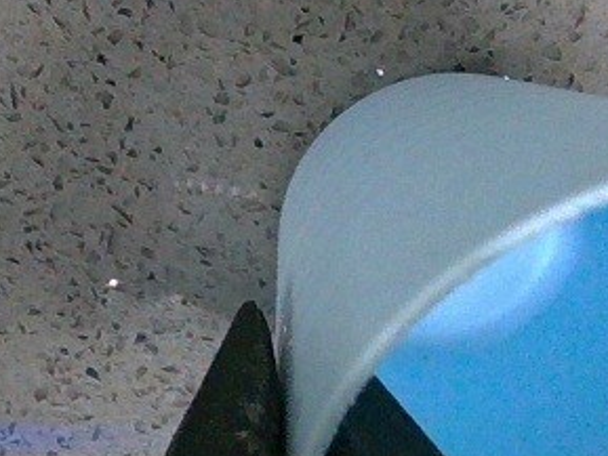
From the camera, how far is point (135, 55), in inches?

5.4 in.

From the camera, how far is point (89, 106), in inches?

5.4 in.

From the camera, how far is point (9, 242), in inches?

5.5 in.

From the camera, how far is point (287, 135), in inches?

5.9 in.

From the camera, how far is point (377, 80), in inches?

6.0 in.

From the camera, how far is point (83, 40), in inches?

5.3 in.

